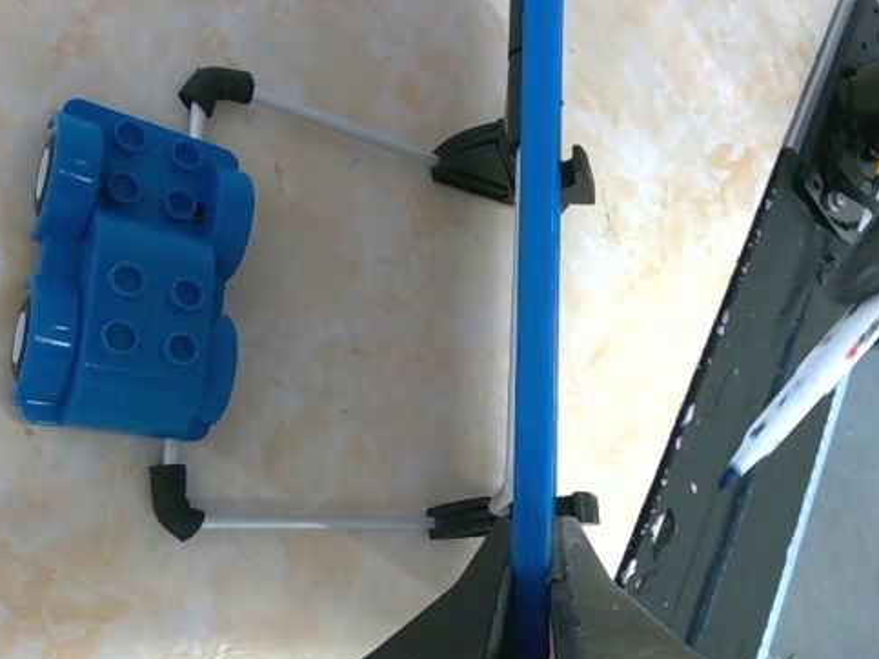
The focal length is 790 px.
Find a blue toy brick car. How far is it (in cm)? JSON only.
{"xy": [144, 190], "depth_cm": 22.9}
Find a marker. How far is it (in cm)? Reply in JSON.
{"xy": [872, 315], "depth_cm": 19.4}
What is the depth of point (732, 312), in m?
0.458
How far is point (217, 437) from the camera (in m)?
0.264
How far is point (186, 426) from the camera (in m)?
0.231
